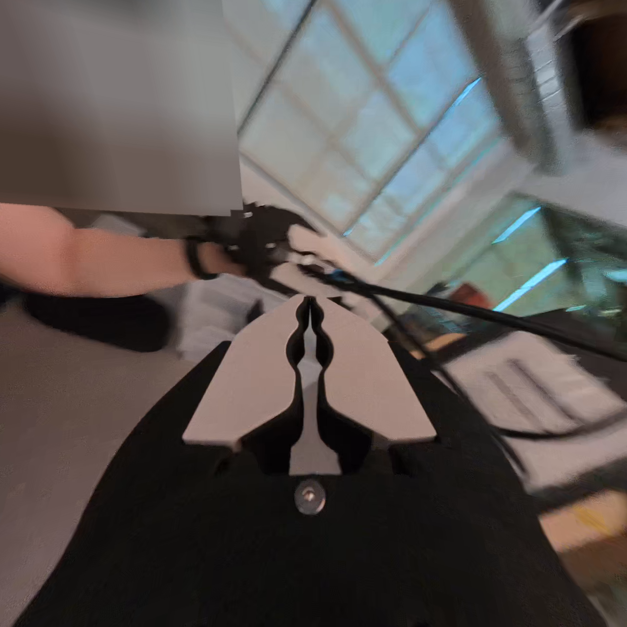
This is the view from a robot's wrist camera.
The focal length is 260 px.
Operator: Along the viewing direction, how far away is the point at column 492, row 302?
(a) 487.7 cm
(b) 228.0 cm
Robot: (a) 487.7 cm
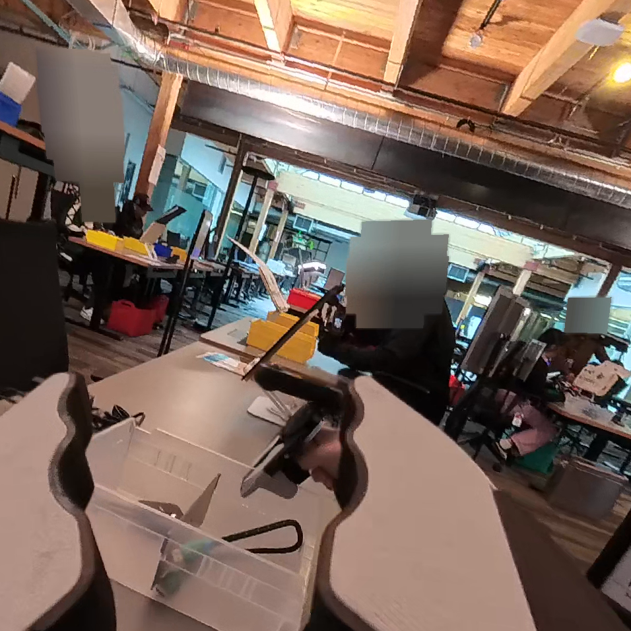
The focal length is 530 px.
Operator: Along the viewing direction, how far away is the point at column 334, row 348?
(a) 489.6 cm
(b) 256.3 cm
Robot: (b) 256.3 cm
